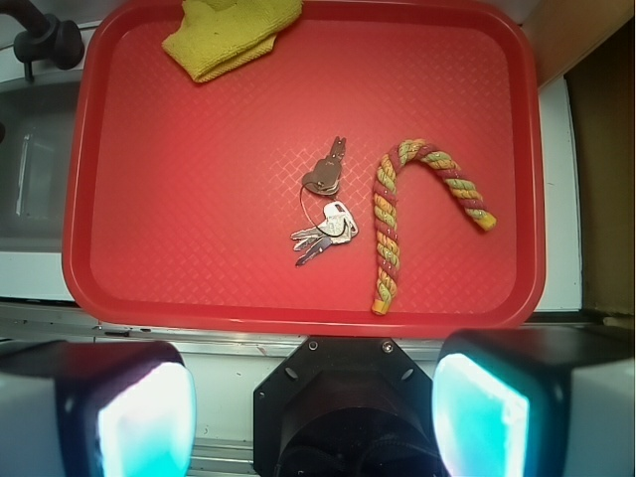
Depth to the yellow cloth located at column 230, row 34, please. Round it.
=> The yellow cloth located at column 230, row 34 sits about 28 centimeters away.
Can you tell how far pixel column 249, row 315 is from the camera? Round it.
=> It's roughly 28 centimeters from the lens.
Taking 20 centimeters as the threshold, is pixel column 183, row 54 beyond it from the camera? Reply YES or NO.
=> YES
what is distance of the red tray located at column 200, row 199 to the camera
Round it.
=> The depth is 29 centimeters.
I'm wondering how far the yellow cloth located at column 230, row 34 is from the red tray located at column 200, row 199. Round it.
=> Somewhere around 15 centimeters.
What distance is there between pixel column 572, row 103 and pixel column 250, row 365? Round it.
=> The distance is about 39 centimeters.
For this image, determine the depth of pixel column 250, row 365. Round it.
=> It's about 28 centimeters away.
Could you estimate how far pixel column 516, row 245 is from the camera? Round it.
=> Its depth is about 28 centimeters.
